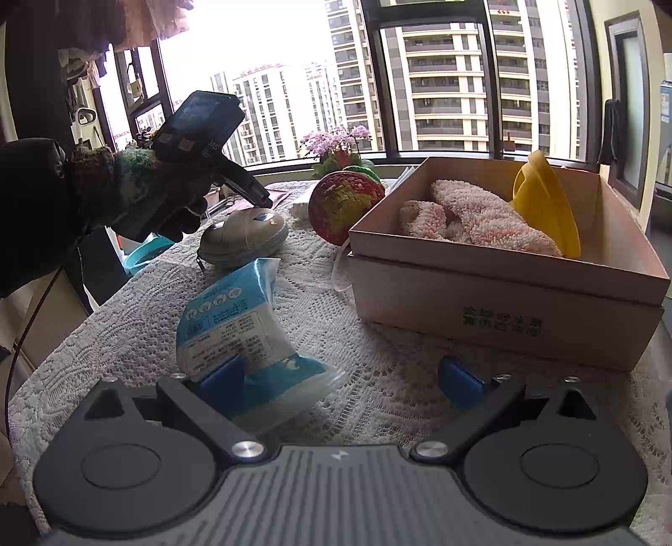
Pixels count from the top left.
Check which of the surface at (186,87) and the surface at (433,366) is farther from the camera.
surface at (186,87)
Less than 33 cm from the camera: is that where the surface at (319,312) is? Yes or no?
Yes.
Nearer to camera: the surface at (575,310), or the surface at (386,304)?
surface at (575,310)
